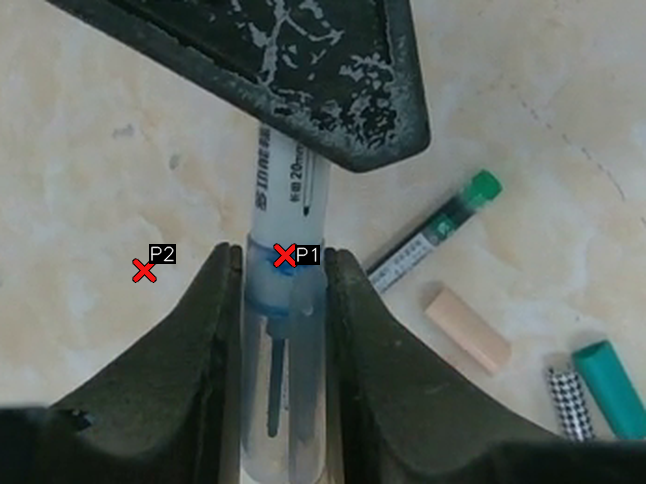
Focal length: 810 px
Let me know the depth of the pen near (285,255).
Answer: Roughly 12.0 centimetres from the viewpoint.
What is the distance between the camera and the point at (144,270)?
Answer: Its depth is about 32.3 centimetres.
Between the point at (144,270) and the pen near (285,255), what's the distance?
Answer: Around 21.4 centimetres, point to point.
